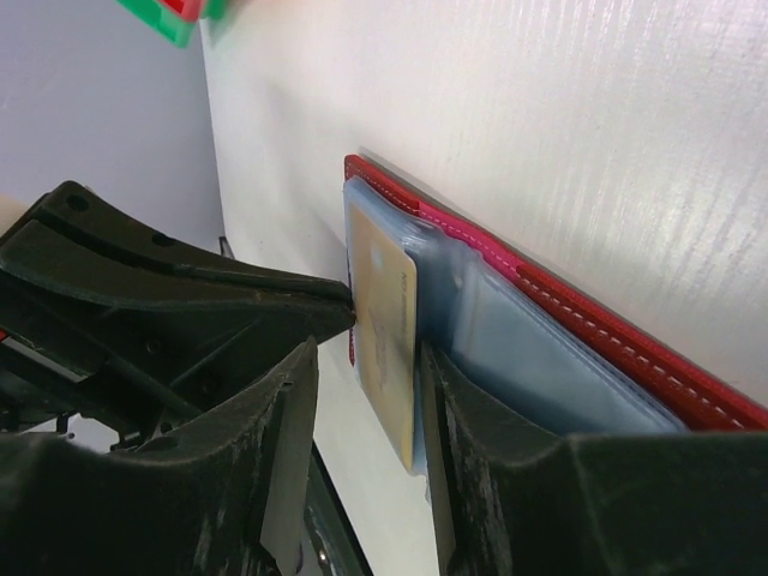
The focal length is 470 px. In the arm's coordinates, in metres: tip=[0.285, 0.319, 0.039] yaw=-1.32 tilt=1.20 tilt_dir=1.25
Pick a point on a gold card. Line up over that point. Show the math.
Gold card: at (385, 270)
Spot straight below the gripper: (397, 346)
Offset right in the picture ≈ -0.007 m
Offset up in the picture ≈ 0.025 m
Picture right, in the arm's axes = (cos(yaw), sin(yaw)) = (cos(-1.32), sin(-1.32)) = (0.248, -0.969)
Picture up, in the arm's axes = (-sin(yaw), cos(yaw)) = (0.969, 0.248)
Move = offset right × picture right + offset up × picture up = -0.007 × (0.248, -0.969) + 0.025 × (0.969, 0.248) = (0.022, 0.013) m
New position = tip + move = (0.285, 0.319) + (0.022, 0.013) = (0.307, 0.332) m
Distance to move = √(0.022² + 0.013²) = 0.026 m
Lined up already (within 0.02 m)? 0.026 ≥ 0.02, so no
